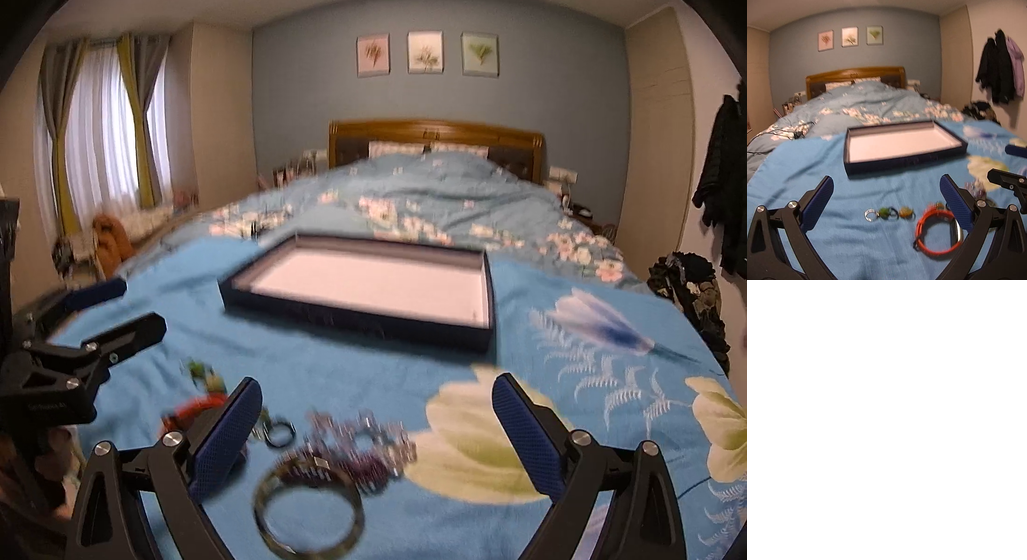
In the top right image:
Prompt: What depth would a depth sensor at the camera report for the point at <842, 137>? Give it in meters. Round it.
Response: 0.40m

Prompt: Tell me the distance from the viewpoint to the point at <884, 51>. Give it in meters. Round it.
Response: 2.02m

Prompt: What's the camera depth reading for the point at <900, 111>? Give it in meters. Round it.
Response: 1.07m

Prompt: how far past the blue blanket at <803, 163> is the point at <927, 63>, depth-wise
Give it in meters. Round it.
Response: 1.97m

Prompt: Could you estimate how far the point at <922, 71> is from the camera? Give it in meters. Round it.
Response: 2.31m

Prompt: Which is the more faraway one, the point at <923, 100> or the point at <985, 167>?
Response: the point at <923, 100>

